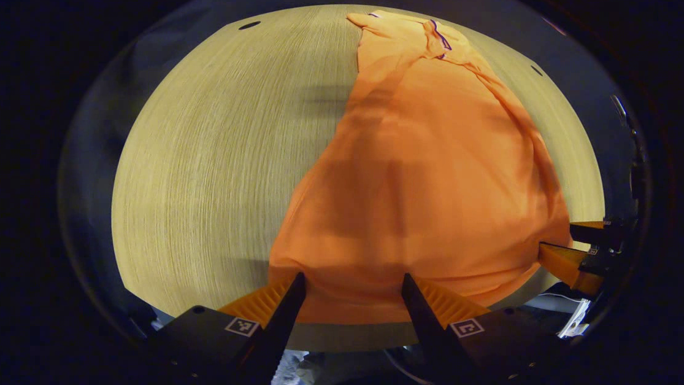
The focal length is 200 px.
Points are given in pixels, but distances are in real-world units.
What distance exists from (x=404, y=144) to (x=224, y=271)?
21.8cm

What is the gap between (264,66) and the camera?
19.9cm

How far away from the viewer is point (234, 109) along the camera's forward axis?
18.4 centimetres

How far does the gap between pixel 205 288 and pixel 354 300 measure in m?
0.155

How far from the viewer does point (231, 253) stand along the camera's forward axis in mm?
153

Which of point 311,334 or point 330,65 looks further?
point 330,65

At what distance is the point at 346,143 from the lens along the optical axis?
168 mm

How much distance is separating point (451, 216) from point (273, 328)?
0.164m

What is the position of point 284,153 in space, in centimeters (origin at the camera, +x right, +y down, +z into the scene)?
(-5.3, -4.1, 17.2)

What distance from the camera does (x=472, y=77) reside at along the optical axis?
18.8 centimetres

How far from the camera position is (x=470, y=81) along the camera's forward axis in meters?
0.185

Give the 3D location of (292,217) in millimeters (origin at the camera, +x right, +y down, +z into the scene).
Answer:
(-40, 22, 156)

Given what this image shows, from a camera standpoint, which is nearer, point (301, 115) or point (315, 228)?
point (315, 228)

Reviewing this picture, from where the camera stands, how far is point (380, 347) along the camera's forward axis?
0.133 m

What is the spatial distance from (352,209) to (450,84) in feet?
0.695

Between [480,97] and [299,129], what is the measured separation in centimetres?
22.9

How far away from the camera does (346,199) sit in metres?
0.158

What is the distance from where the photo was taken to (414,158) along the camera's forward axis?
16.4 centimetres

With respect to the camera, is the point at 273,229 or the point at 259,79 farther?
the point at 259,79

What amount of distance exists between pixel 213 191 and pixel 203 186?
0.017m

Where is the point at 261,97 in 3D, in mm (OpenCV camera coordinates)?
(-94, -122, 186)
